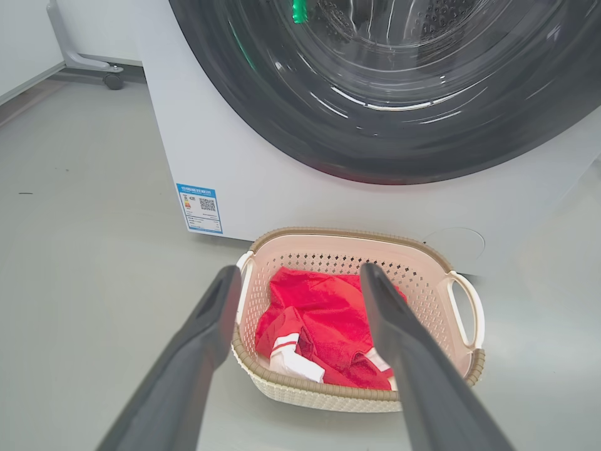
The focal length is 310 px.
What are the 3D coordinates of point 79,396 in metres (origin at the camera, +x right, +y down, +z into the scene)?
(-0.259, 0.201, 0.336)

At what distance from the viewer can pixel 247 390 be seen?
0.391 metres

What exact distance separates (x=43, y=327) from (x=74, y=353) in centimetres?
5.8

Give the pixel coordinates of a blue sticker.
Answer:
(200, 208)

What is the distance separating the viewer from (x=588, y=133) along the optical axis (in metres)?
0.315

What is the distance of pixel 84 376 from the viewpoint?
0.351 meters

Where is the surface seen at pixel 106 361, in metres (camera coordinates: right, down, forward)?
(-0.245, 0.171, 0.369)

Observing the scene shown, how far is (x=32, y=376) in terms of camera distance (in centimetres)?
33.6

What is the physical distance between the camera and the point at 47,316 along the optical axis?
38.6 cm

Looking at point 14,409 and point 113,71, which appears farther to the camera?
point 113,71

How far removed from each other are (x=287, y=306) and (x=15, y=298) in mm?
368

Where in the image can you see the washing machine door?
(395, 153)

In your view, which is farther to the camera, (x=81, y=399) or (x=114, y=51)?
(x=114, y=51)

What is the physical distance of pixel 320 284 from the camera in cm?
40.7

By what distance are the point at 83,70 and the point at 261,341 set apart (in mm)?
974

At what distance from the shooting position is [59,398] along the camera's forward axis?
0.329 m

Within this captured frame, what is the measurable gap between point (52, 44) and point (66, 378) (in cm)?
93.0

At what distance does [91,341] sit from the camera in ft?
1.245
